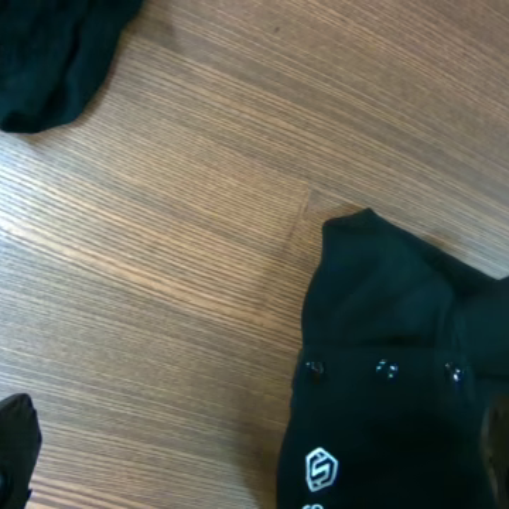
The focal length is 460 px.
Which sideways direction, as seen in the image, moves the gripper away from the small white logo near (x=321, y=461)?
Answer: left
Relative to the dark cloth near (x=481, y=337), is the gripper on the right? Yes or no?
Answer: No
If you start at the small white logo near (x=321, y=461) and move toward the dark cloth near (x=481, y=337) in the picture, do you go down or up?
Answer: up
